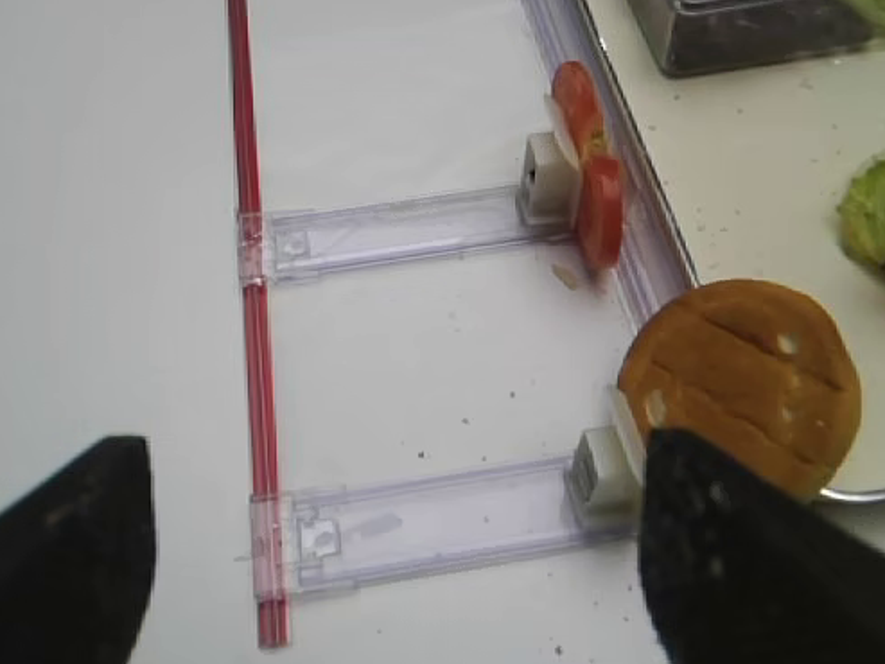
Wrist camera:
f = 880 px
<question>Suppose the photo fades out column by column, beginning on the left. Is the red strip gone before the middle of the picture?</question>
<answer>yes</answer>
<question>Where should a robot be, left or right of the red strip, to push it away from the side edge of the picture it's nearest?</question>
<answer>left</answer>
